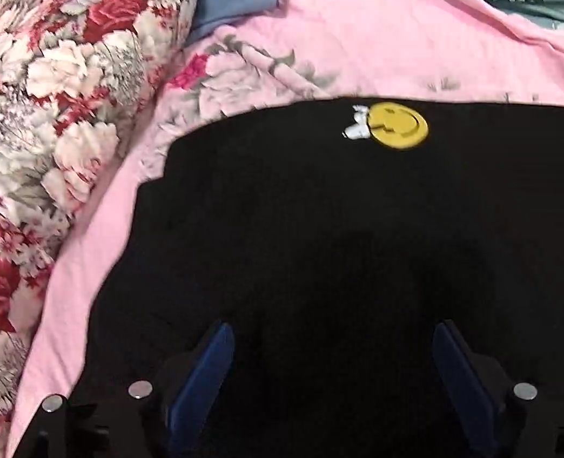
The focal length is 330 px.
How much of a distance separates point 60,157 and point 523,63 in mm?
439

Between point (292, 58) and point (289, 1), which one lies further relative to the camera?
point (289, 1)

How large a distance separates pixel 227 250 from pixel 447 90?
0.725 feet

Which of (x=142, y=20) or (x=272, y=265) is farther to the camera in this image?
(x=142, y=20)

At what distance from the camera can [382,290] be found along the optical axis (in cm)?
15.0

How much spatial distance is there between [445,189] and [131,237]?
19.5 cm

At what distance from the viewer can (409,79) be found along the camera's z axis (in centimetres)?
25.7

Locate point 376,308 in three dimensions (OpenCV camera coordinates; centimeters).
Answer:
(4.3, 3.7, 14.7)

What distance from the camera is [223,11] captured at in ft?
1.175

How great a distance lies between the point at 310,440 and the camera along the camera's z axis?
12.7cm

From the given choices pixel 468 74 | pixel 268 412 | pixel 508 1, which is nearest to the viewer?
pixel 268 412

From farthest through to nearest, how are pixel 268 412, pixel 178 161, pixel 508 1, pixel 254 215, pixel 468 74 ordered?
1. pixel 508 1
2. pixel 468 74
3. pixel 178 161
4. pixel 254 215
5. pixel 268 412

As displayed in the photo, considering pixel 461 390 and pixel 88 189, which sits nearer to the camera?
pixel 461 390

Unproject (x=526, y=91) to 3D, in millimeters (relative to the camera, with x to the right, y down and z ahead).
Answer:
(212, -127, 220)

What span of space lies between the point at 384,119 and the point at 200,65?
238 millimetres

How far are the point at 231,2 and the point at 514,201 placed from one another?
0.389 metres

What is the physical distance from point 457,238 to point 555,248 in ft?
0.202

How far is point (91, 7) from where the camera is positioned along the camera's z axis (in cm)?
24.1

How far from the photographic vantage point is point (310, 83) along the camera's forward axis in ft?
0.870

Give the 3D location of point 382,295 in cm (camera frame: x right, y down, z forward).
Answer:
(4.6, 3.1, 14.9)

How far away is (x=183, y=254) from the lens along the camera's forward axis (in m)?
0.178

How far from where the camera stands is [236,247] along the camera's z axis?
0.171 m

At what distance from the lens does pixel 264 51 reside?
1.027ft
